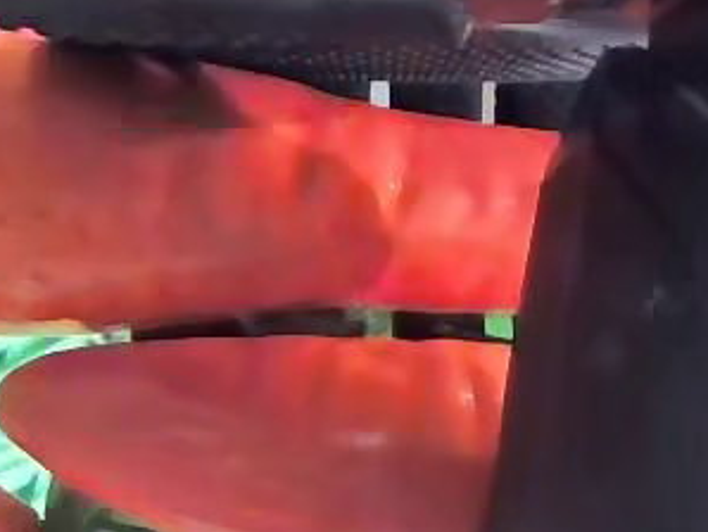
> How far from the camera would you say the point at [89, 352] is (millimeters)?
Roughly 85 mm
> Along the viewing direction, how far away is the point at [231, 255] (millimeters)?
Roughly 80 mm
> Could you estimate how far the point at [352, 108] is from the camera (millimeters)?
Roughly 85 mm
> please estimate depth for the point at [298, 32]
I need it in millimeters.
Roughly 66 mm
> Report the depth value at the point at [305, 359]. I need it in millimeters.
Roughly 80 mm
> camera to the point at [431, 160] distance pls
I need it in millimeters.
Roughly 85 mm
